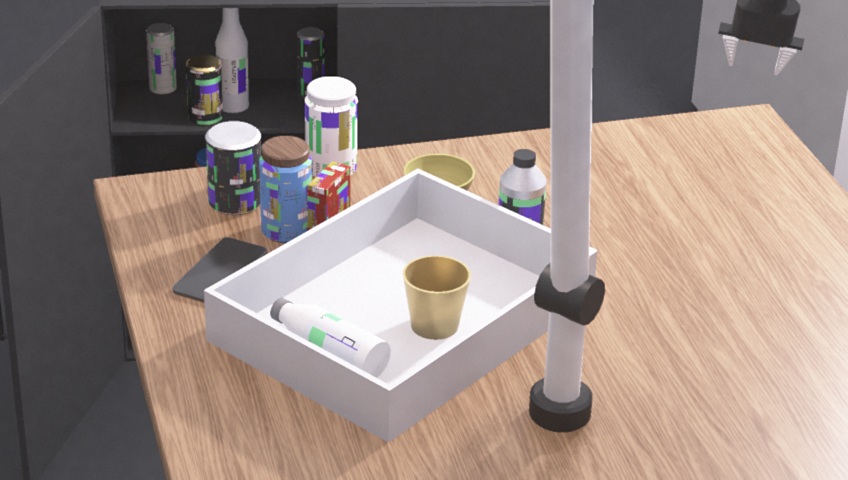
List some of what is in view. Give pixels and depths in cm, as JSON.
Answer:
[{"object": "phone", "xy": [217, 266], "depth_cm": 251.3}, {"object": "cup", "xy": [435, 295], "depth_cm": 234.6}]

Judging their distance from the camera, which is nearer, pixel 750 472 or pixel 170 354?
pixel 750 472

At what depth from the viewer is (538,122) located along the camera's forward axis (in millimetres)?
3684

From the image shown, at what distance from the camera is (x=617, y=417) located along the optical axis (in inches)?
89.67

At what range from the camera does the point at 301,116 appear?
371.2 cm

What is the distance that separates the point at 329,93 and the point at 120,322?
134.4 centimetres

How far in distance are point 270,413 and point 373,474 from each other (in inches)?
6.46

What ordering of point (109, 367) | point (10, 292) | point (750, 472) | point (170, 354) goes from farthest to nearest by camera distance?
point (109, 367) → point (10, 292) → point (170, 354) → point (750, 472)

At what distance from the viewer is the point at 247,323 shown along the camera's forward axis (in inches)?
91.13

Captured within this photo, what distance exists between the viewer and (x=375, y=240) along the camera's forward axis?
2.579 m

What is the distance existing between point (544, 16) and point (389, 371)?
1.379m

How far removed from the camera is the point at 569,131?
2.023m

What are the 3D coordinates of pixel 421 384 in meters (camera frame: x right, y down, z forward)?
(-0.003, 0.167, 2.235)

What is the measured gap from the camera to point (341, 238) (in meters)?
2.516

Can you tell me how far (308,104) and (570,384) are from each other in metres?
0.655

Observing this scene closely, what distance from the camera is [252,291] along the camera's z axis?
2410 millimetres

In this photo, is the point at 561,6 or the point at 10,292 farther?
the point at 10,292

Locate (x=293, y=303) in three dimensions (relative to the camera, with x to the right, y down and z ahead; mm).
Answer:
(-166, 81, 2455)
